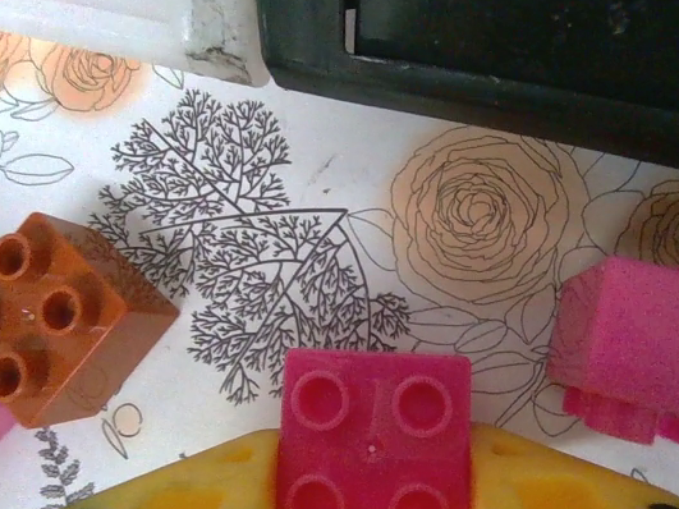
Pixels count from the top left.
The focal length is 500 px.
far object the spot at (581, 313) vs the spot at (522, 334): spot at (522, 334)
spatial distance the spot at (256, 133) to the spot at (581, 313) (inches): 3
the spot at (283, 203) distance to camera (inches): 4
